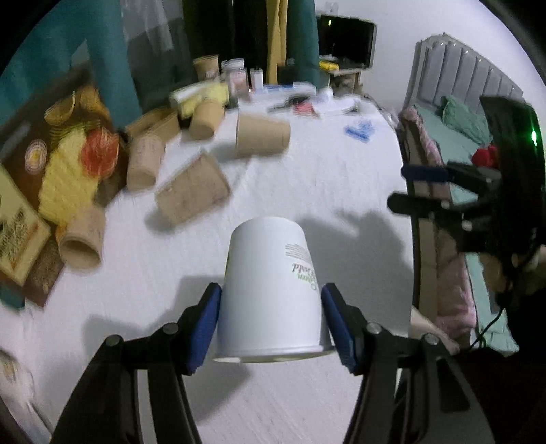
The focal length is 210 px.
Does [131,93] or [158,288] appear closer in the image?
[158,288]

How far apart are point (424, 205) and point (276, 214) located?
17.7 cm

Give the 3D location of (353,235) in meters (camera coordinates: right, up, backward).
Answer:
(0.102, -0.003, -0.245)

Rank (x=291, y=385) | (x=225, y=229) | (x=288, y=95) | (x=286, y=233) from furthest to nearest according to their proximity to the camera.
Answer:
(x=288, y=95)
(x=225, y=229)
(x=291, y=385)
(x=286, y=233)

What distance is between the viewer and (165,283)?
0.215 metres

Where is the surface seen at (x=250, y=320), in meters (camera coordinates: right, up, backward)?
(-0.008, -0.037, -0.084)

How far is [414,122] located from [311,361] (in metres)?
1.776

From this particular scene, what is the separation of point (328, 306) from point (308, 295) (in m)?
0.012

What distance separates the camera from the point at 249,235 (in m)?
0.122

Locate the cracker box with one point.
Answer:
(51, 164)

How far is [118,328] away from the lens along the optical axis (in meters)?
0.179

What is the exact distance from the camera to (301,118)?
418 mm

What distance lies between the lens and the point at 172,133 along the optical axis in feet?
1.272

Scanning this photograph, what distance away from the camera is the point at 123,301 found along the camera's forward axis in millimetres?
199

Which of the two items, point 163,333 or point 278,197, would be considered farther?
point 278,197

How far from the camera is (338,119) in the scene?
0.419 meters

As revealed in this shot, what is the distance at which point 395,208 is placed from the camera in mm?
143

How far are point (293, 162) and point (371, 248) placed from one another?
0.183 m
